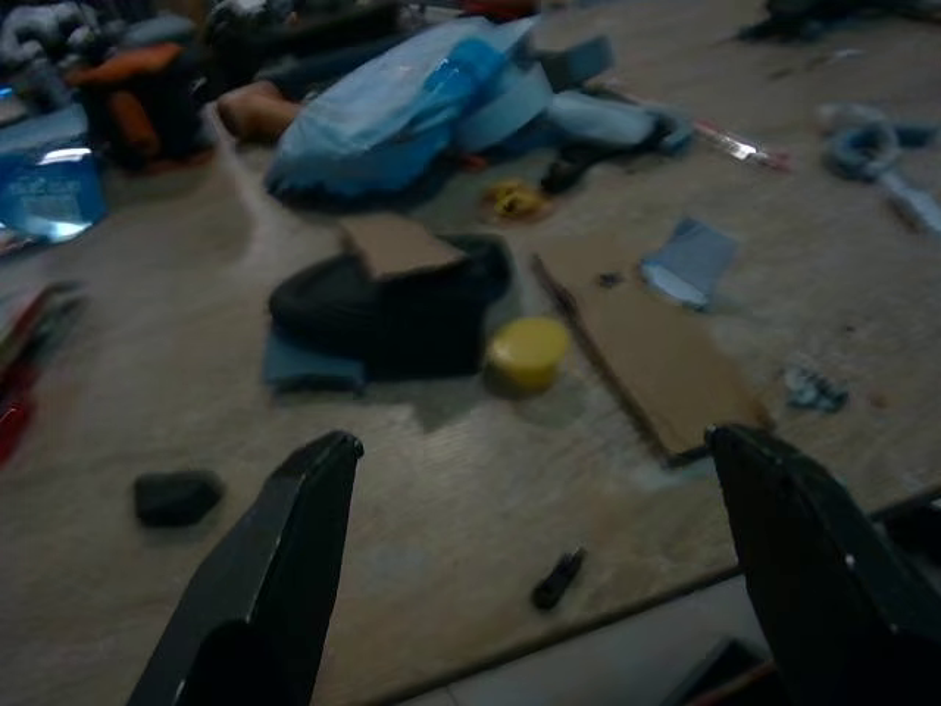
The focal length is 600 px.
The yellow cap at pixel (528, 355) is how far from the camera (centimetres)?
22.9
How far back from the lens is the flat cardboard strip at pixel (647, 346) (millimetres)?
240
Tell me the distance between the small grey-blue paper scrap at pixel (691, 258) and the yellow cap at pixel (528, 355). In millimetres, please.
102
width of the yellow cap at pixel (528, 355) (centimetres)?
2.9
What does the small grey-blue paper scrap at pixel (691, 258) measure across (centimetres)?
3.1
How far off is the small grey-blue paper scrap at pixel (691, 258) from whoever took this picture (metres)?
0.276
